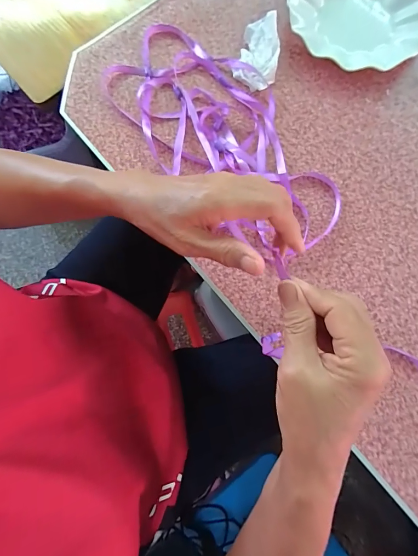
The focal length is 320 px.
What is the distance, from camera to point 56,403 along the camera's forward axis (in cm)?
23.8

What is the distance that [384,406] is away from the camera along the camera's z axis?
327mm

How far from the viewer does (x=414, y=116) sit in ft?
1.184

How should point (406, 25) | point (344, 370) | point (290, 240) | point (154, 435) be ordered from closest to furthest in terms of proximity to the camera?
point (344, 370) → point (290, 240) → point (154, 435) → point (406, 25)

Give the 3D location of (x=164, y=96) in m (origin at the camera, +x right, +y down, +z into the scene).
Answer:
(-0.058, -0.241, 0.392)

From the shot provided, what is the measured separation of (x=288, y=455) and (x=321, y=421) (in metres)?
0.034

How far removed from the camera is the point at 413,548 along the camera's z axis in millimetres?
909

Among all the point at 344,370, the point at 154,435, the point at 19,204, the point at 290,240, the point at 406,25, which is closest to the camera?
the point at 344,370

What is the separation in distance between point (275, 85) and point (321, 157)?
117 mm

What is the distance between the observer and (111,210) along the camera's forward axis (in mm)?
269

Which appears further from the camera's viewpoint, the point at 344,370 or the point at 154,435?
the point at 154,435

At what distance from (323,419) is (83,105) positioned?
17.24 inches

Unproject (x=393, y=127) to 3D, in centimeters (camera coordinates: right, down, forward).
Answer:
(23.1, -19.0, 36.2)

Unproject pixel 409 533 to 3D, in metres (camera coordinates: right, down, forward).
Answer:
(0.553, 0.686, 0.926)

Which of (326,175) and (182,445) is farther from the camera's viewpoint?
(182,445)

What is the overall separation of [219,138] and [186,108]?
0.197 ft

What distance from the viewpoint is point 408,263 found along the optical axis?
0.344 metres

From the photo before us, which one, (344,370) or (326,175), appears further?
(326,175)

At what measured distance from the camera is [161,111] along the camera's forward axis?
15.28 inches

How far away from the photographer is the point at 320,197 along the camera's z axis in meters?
0.360

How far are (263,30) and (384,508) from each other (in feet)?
4.040

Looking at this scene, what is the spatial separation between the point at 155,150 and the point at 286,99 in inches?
7.10

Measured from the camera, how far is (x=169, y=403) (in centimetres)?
39.5
